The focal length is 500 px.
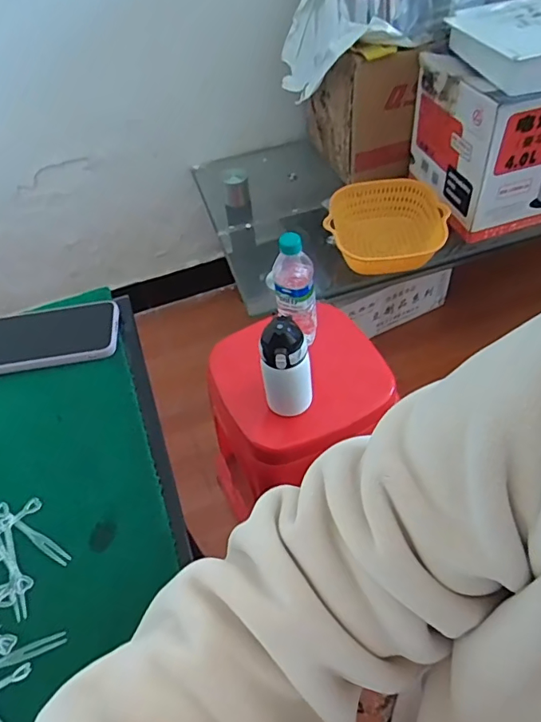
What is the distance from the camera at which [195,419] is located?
1340 millimetres

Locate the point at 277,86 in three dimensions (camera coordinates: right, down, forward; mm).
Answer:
(17, -664, 1232)

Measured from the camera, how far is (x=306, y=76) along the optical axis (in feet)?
3.86

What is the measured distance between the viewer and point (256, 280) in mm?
1641

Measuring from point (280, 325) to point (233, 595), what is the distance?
1.539ft

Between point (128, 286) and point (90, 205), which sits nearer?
point (90, 205)

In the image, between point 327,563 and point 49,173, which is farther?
point 49,173

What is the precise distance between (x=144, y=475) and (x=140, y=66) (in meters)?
1.14

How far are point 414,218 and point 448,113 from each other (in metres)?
0.20

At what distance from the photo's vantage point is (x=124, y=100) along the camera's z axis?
126.4 cm

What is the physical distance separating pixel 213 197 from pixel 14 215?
509 mm

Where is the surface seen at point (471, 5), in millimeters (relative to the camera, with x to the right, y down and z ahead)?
(396, -700, 991)

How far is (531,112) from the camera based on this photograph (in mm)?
861

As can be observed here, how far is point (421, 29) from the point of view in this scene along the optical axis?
1.02m

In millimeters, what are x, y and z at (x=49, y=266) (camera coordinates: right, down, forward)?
(-620, -266, 1443)

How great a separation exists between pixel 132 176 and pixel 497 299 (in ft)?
3.49

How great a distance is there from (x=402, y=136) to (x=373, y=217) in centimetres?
22.3

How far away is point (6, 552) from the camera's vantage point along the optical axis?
39.3 centimetres

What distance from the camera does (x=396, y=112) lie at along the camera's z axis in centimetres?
110.6

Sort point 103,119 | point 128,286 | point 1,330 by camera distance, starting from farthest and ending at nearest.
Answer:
point 128,286 > point 103,119 > point 1,330

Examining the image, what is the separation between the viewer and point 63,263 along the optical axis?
4.773ft

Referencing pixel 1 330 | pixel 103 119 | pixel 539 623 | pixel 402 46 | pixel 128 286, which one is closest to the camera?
pixel 539 623

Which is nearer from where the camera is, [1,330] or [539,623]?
[539,623]
